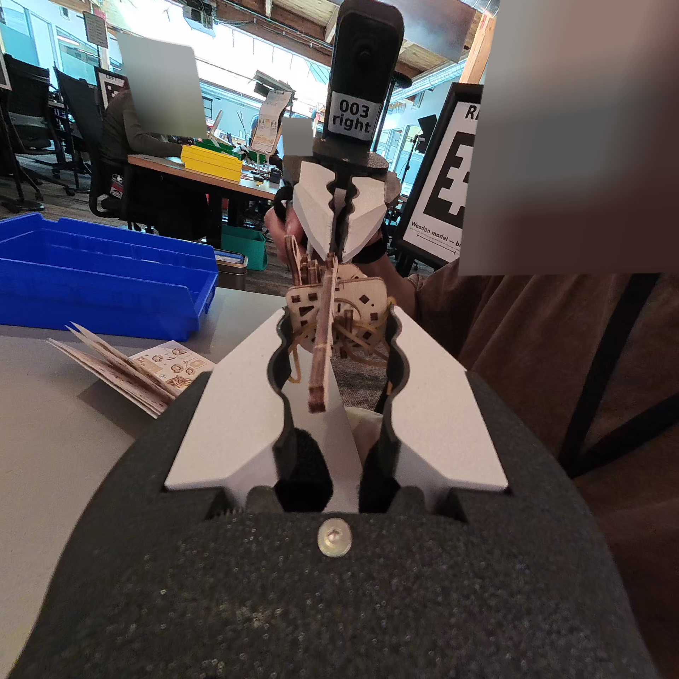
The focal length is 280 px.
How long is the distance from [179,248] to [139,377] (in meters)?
0.347

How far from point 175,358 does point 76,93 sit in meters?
2.041

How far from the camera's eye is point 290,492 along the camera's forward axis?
0.285 meters

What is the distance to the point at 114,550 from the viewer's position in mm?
51

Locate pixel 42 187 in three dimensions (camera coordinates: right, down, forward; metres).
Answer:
(-3.050, -1.566, 2.930)

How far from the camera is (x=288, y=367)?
0.117m

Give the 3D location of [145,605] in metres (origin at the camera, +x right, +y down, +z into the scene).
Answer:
(-0.029, 0.039, 0.042)

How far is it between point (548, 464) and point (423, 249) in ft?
2.058

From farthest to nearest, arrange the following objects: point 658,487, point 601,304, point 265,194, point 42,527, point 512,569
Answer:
point 265,194
point 601,304
point 42,527
point 658,487
point 512,569

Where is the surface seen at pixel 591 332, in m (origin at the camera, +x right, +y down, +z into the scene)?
(0.229, -0.006, 0.259)

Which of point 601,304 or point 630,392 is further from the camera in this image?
point 601,304

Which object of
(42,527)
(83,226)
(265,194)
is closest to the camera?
(42,527)

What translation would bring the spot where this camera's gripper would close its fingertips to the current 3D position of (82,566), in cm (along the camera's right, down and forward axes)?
(-4.4, 5.4, -10.3)

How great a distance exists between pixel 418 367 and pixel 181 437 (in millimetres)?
71

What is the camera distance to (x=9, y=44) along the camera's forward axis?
12.774 ft

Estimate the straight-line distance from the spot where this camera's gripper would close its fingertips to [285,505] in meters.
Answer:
0.218

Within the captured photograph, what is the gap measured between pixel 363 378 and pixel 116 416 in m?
1.364

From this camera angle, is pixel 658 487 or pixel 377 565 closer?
pixel 377 565

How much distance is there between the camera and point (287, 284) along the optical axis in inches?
97.02

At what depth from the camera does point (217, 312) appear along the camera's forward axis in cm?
56.0

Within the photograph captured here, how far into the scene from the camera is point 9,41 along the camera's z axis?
3.910 m

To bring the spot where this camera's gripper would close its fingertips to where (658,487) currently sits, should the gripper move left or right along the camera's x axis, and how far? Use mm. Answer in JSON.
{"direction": "right", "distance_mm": 214}

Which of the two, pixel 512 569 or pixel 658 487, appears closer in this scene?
pixel 512 569

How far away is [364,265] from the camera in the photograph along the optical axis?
1.091ft

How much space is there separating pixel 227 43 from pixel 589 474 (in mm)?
7445

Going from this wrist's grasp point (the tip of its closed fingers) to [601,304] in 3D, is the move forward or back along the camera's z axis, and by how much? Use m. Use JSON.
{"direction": "forward", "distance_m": 0.107}

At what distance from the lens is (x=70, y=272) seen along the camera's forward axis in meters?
0.358
